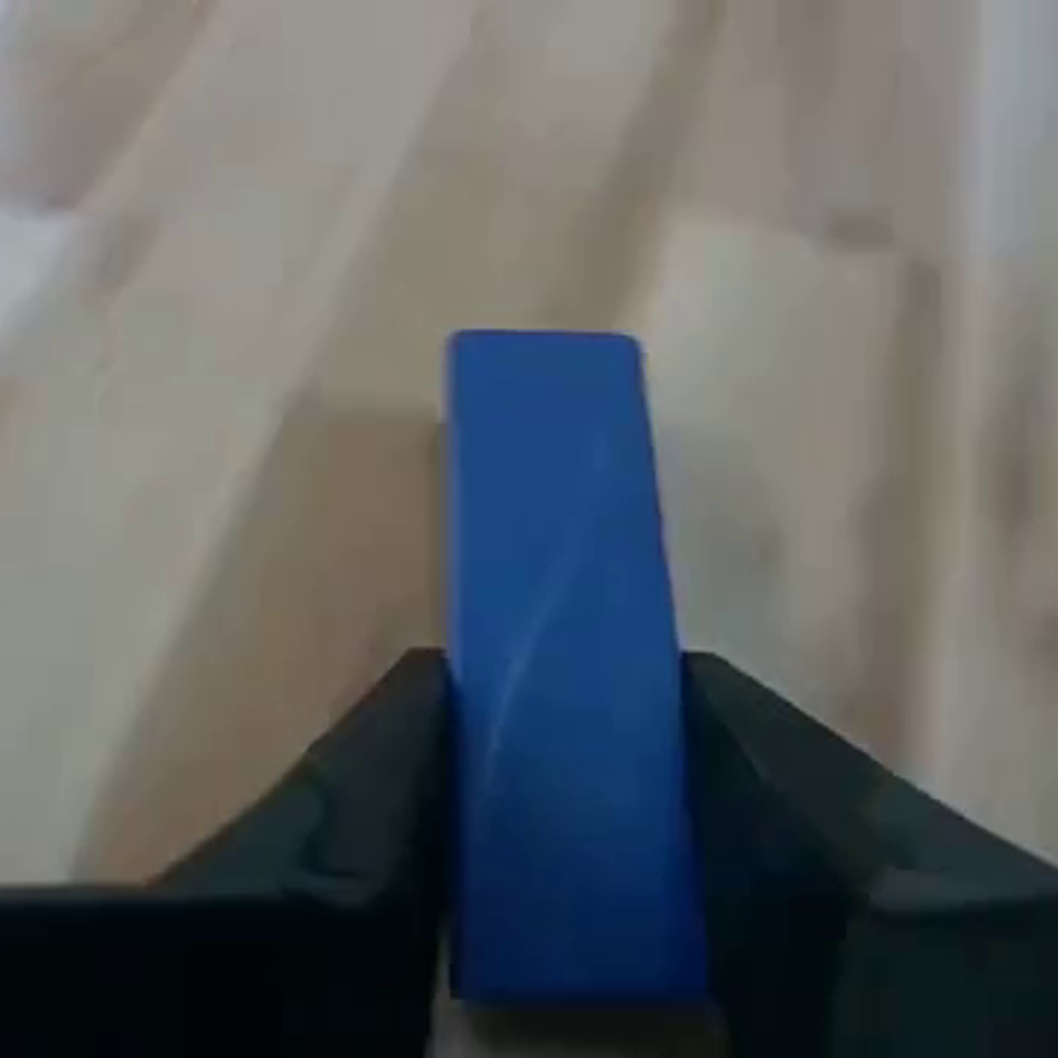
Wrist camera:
The span of the smooth purple-blue block from edge to edge is 2.3 cm.
The real-world length of the smooth purple-blue block comes to approximately 7.1 cm.
The range from the camera to the smooth purple-blue block is 9.6 cm.
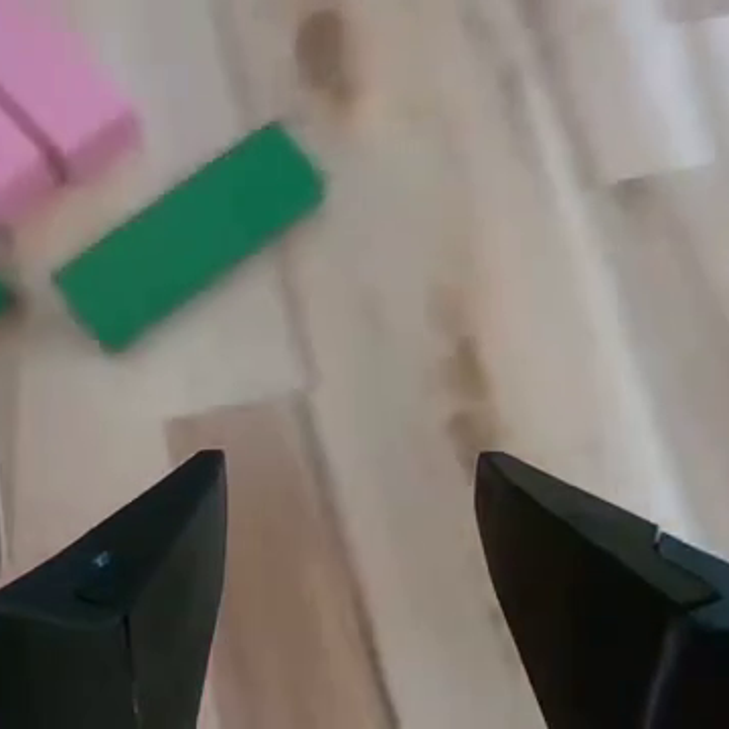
The span of the loose green block from edge to edge is 2.7 cm.
The real-world length of the loose green block comes to approximately 7.3 cm.
The range from the camera to the loose green block is 17.1 cm.
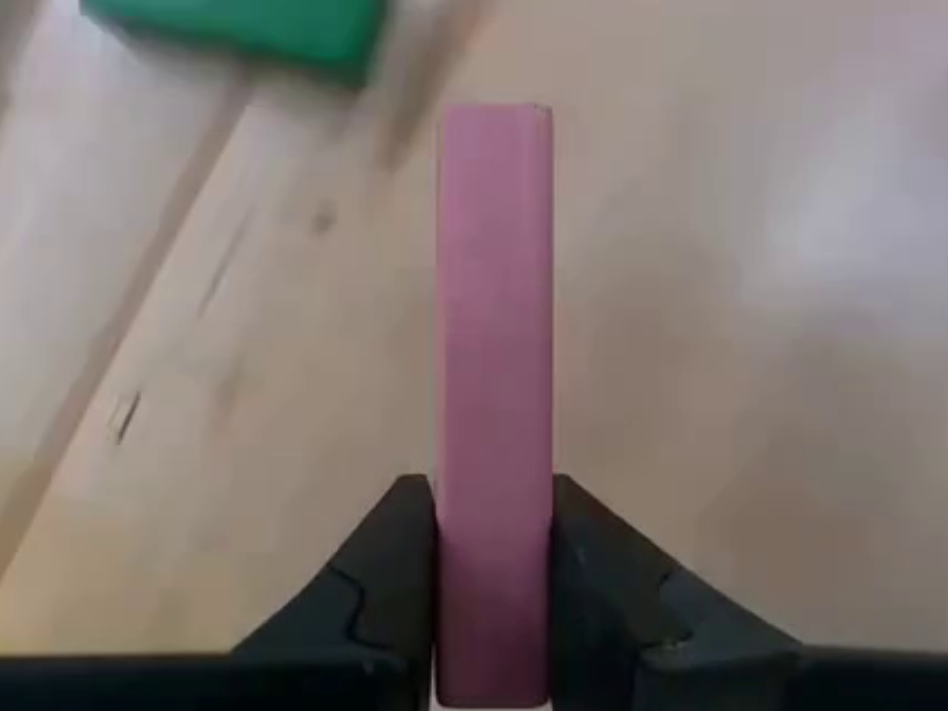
The span of the pink block at (x=493, y=383) from edge to edge is 1.2 cm.
The real-world length of the pink block at (x=493, y=383) comes to approximately 6.9 cm.
The range from the camera to the pink block at (x=493, y=383) is 8.2 cm.
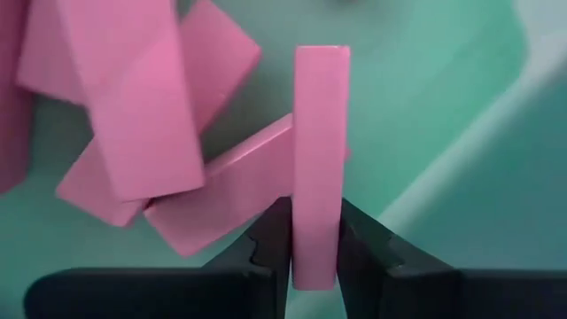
The range from the camera to the pink block is 7.7 cm.
